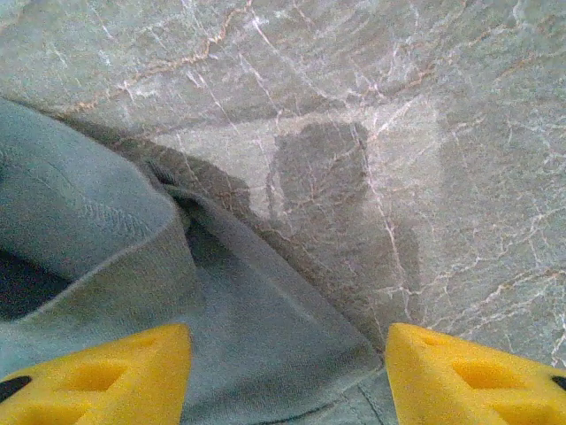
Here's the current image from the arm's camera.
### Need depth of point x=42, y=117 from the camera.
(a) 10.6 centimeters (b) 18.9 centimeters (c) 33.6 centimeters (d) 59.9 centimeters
(a)

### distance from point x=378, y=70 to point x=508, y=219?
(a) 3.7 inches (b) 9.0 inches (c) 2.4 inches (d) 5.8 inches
(c)

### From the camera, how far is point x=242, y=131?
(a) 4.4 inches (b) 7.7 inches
(a)

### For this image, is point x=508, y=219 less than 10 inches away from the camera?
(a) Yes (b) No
(a)

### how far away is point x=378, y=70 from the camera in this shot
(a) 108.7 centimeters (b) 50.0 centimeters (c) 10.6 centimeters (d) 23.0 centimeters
(c)

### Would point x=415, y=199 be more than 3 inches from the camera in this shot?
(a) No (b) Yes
(b)

